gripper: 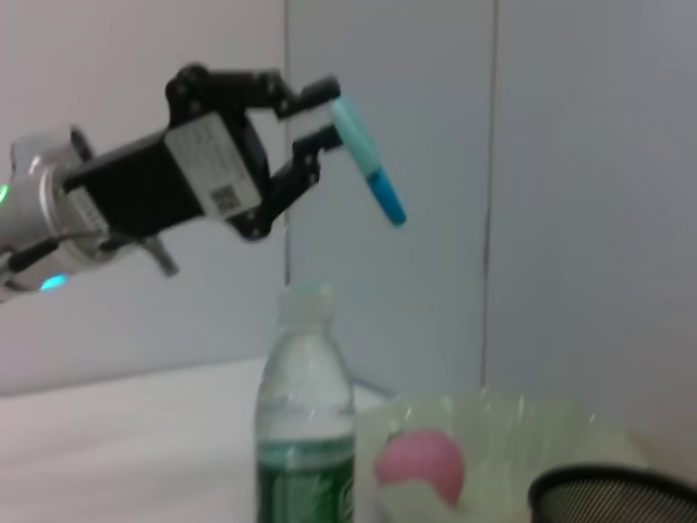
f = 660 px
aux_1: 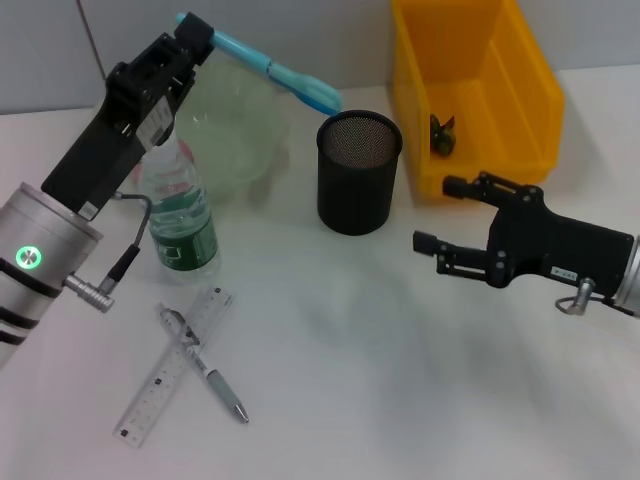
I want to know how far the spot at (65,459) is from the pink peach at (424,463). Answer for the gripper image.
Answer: 327 millimeters
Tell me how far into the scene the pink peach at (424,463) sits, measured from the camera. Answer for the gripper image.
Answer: 457 millimeters
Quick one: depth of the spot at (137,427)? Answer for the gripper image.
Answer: 659 millimeters
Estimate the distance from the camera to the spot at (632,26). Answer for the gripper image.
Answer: 476 millimeters
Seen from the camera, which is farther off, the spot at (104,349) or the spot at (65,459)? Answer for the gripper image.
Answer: the spot at (104,349)
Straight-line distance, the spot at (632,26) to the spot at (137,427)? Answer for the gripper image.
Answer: 561 millimeters
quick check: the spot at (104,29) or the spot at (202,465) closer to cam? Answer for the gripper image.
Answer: the spot at (202,465)
